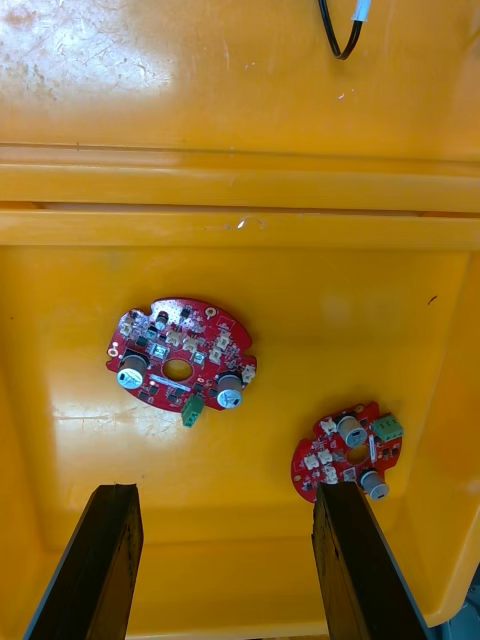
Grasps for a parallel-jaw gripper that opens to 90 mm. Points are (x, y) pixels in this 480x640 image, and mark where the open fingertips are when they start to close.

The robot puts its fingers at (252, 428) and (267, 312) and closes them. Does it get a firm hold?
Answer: No

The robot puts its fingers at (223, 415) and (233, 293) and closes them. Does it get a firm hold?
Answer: Yes

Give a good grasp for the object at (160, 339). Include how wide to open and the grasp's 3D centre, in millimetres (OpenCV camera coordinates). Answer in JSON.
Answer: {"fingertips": [[151, 288], [259, 371]], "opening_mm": 90, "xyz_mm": [-14, 14, 250]}

